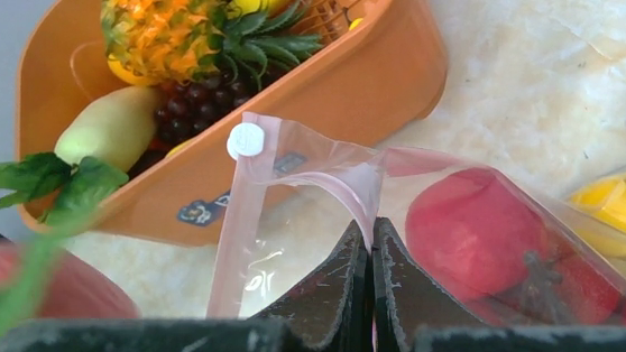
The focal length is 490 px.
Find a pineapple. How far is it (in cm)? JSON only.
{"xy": [177, 38], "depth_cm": 40.7}
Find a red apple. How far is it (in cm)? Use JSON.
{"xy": [475, 227], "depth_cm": 25.3}
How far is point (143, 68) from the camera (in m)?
0.424
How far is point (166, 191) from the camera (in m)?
0.376
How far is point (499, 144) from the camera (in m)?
0.424
